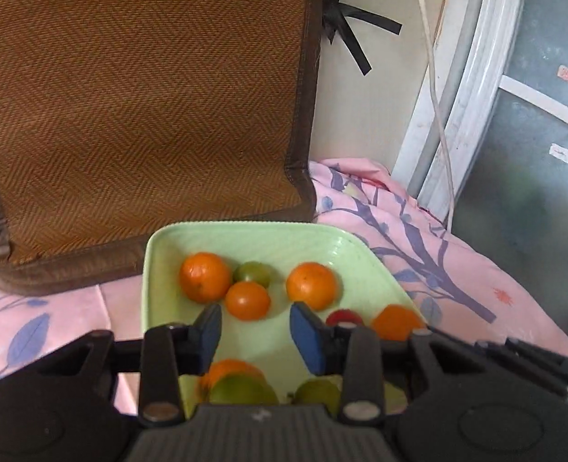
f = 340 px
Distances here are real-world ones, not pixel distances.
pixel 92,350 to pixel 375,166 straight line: 0.463 m
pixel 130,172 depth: 0.298 m
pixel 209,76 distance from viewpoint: 0.291 m
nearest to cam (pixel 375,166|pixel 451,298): pixel 451,298
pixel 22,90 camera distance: 0.198 m
